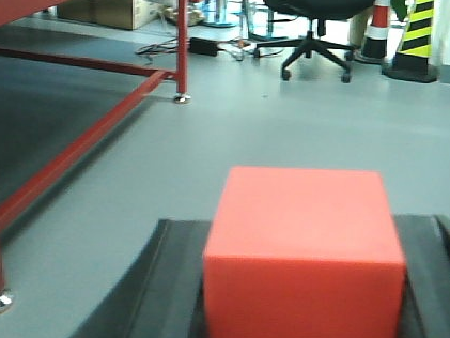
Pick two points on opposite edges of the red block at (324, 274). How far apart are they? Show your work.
Physical size ≈ 3.6 cm
Opposite edges: (204, 274), (404, 274)
Size in the image = 404 - 204 = 200 px
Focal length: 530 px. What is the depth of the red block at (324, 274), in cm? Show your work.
Depth = focal length · physical size / size in the image = 530 · 3.6 / 200 = 9.5 cm
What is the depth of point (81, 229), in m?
1.705
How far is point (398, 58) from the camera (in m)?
3.250
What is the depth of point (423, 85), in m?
3.110
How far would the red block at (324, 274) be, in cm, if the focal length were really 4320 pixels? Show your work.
Depth = focal length · physical size / size in the image = 4320 · 3.6 / 200 = 77.8 cm
